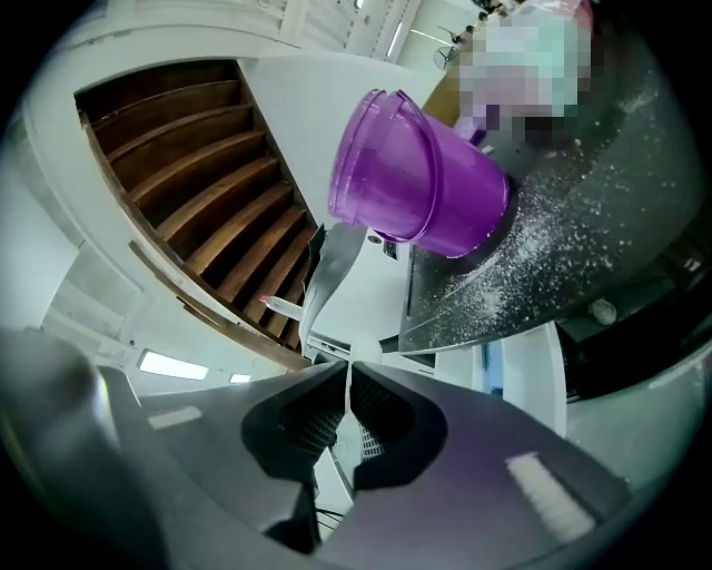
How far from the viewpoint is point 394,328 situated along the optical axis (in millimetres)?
483

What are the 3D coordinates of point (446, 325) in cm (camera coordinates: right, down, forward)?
(9.8, 4.8, 16.0)

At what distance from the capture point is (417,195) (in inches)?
5.15

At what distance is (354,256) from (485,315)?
40.8 cm

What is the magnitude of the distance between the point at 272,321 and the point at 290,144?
61.57 inches

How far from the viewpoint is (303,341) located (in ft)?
2.159

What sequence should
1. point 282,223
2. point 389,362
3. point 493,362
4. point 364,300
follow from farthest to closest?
point 282,223
point 389,362
point 364,300
point 493,362

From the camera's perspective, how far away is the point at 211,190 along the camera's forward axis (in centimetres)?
82.6

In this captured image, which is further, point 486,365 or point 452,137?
point 486,365

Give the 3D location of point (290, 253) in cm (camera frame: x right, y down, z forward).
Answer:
(-60.5, -25.6, 156.1)

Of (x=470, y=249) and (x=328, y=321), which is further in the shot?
(x=328, y=321)

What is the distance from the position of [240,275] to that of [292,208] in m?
0.866

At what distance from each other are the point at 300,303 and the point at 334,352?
3.712 feet

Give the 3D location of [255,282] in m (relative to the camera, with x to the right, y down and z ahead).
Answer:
(-0.770, 0.020, 1.212)

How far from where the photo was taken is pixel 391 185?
0.128 meters

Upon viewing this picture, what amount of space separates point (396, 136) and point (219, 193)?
4.062 feet

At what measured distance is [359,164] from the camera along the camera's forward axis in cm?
11.9

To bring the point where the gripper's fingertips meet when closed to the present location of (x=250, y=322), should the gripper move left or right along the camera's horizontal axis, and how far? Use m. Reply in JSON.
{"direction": "left", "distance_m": 0.745}

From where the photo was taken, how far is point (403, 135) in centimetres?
10.5

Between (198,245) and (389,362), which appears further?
(198,245)

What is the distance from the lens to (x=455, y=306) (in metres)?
0.158

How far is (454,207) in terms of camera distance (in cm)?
13.4

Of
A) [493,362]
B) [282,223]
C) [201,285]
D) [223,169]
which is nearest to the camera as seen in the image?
[493,362]

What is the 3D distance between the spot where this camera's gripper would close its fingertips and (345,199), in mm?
135

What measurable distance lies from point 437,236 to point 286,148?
5.454 feet

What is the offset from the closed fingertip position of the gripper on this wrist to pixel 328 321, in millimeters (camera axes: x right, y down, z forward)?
(-70, 77, 407)

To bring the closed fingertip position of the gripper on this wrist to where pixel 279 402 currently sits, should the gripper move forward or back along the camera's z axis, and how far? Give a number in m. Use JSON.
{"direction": "back", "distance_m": 0.054}
